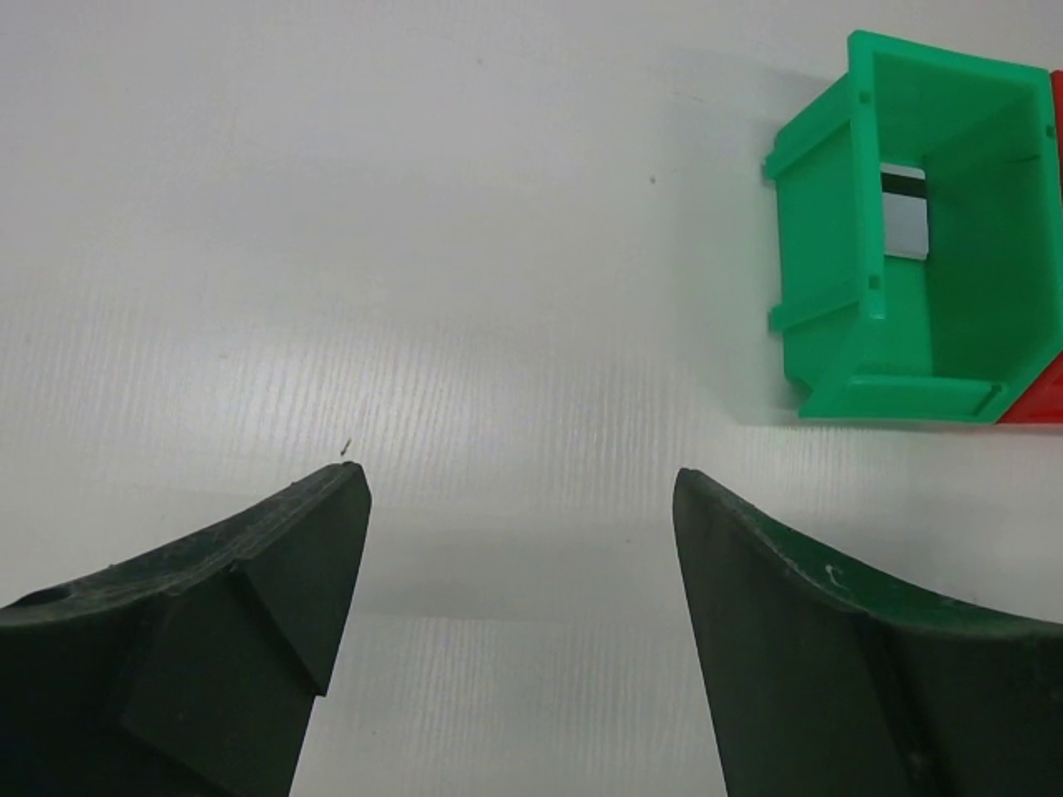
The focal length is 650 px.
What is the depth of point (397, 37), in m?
0.331
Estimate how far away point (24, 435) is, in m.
0.270
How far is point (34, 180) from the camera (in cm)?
28.3
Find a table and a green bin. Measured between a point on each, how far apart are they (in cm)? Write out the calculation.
Table: pixel (334, 249), depth ≈ 30.9 cm
Green bin: pixel (822, 283), depth ≈ 31.7 cm
Difference across the image ≈ 23.7 cm
Depth difference = 31.7 − 30.9 = 0.8 cm
Distance = √(difference across the image² + depth difference²) = √(23.7² + 0.8²) = 23.7 cm
